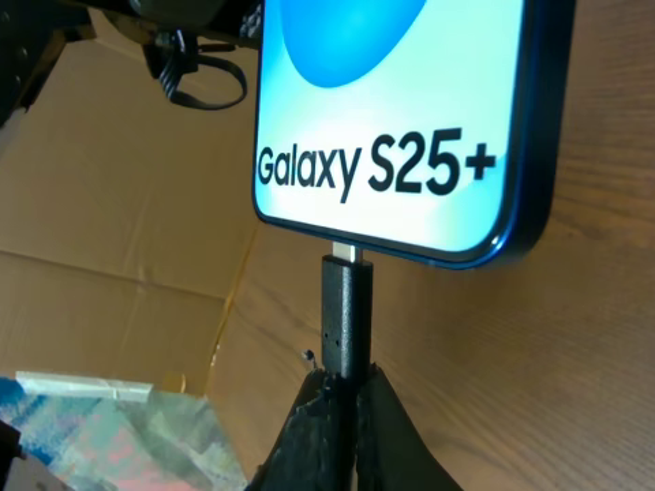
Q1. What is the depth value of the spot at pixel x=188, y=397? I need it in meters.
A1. 0.926 meters

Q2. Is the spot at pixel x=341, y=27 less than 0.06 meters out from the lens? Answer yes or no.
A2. no

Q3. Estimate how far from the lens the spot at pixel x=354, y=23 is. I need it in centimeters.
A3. 7.6 centimeters

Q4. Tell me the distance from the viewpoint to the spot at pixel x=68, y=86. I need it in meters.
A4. 0.724 meters

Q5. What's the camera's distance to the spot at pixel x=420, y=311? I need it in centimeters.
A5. 44.9 centimeters

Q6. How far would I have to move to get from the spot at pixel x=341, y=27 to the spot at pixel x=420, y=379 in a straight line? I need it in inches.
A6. 15.5 inches

